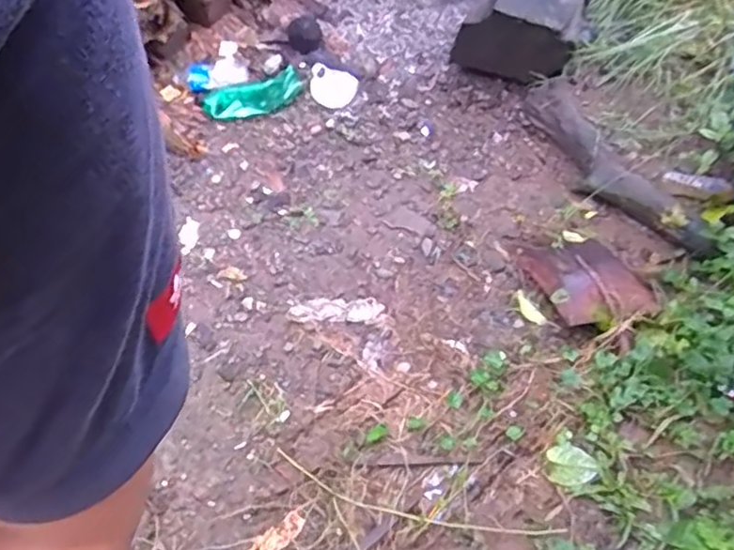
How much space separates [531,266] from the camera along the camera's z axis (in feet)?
4.841

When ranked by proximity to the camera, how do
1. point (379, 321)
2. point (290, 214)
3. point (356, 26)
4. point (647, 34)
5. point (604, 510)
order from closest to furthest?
point (604, 510)
point (379, 321)
point (290, 214)
point (647, 34)
point (356, 26)

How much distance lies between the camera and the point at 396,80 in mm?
1938

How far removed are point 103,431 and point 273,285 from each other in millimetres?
1277

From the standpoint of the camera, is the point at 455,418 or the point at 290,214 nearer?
the point at 455,418

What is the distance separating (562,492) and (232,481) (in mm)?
611

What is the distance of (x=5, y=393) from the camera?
0.604 feet

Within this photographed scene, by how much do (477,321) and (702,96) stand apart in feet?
2.865

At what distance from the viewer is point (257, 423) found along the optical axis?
128.9 centimetres

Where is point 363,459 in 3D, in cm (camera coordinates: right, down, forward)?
(-0.8, 35.0, 123.5)

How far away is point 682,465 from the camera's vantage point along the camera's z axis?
1.218 meters

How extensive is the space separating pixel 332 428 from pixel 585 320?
558mm

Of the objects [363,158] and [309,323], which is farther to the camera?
[363,158]

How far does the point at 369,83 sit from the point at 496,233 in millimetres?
663

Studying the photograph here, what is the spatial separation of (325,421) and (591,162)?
927 millimetres

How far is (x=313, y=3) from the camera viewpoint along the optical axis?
2.203 metres

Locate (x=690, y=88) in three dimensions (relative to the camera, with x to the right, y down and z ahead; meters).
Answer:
(0.849, -0.491, 1.768)

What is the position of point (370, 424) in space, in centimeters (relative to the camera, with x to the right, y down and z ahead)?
(0.7, 29.5, 128.3)

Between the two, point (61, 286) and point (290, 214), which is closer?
point (61, 286)

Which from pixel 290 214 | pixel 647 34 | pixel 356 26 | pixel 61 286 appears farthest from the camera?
pixel 356 26

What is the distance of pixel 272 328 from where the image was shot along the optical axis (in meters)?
1.437

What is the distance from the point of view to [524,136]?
1798 millimetres

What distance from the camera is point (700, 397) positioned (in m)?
1.270
